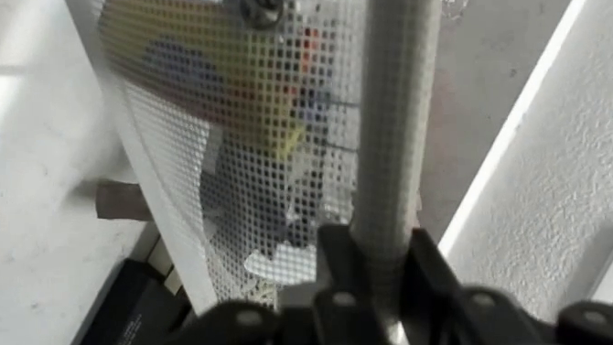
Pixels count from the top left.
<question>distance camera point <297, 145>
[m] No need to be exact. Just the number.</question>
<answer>0.16</answer>
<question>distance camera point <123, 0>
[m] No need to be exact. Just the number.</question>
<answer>0.16</answer>
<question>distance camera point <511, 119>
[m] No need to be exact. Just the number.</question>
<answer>0.60</answer>
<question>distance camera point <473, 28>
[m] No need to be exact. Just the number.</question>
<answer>0.63</answer>
